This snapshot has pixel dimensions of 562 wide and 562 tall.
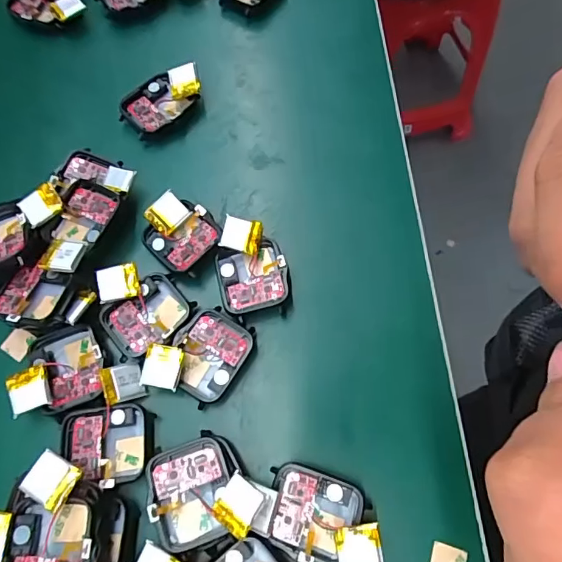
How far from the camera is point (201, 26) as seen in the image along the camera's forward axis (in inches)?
13.44

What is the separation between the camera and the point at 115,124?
306 millimetres

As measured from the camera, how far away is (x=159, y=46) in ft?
1.10

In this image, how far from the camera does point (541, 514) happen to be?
0.291ft

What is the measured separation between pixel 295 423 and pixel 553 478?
0.529ft

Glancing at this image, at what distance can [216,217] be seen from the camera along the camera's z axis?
0.28m

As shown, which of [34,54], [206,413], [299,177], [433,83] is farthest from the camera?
[433,83]

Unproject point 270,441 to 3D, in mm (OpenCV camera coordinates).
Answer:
(-5, 82, 237)

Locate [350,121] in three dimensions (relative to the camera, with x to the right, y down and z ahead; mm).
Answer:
(46, -105, 306)

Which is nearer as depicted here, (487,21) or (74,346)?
(74,346)

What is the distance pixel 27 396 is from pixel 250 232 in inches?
5.59

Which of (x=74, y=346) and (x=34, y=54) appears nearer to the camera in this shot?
(x=74, y=346)

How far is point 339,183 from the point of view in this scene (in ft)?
0.95

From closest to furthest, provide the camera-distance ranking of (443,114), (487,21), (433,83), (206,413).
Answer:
(206,413) < (487,21) < (443,114) < (433,83)

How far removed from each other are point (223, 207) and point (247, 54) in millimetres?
120

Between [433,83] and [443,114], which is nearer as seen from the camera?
[443,114]

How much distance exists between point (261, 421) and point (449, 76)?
1.35 meters

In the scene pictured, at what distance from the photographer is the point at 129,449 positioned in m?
0.23

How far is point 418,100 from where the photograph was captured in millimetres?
1348

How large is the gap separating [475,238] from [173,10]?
2.954 ft

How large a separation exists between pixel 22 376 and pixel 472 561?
235 millimetres

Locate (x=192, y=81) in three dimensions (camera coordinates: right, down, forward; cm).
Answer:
(-5.6, -12.7, 29.6)

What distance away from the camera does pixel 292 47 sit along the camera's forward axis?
1.065ft
